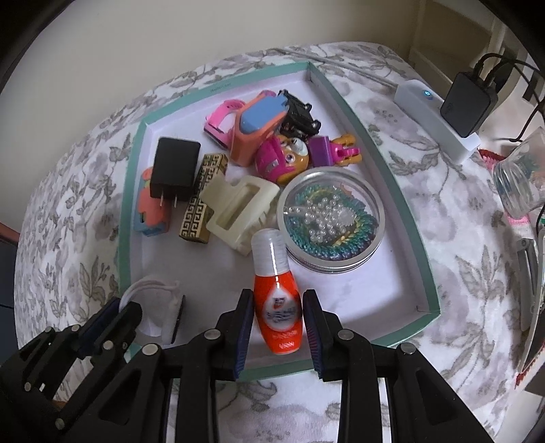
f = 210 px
(1) What's the depth of the spot at (155, 133) in this frame (inches)? Answer in a sentence.
Solution: From the look of it, the spot at (155, 133) is 8.6in from the camera.
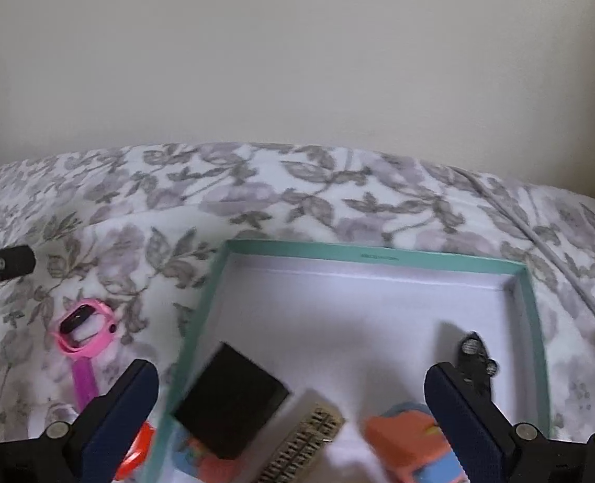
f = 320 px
(2) What's the depth of the spot at (72, 277) in this frame (inches)? Answer in a sentence.
Solution: From the look of it, the spot at (72, 277) is 10.6in from the camera.
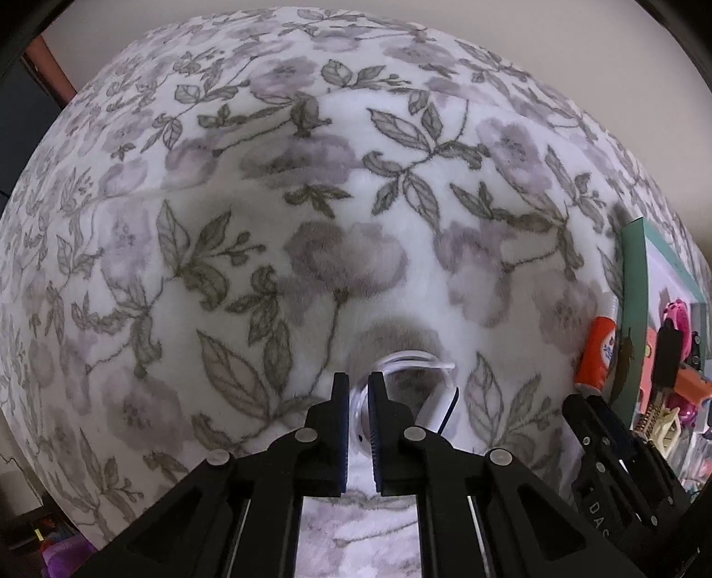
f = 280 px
(3) What's the depth of the spot at (382, 333) in this frame (inches)? Answer in a sentence.
Solution: From the look of it, the spot at (382, 333) is 5.6in from the camera.
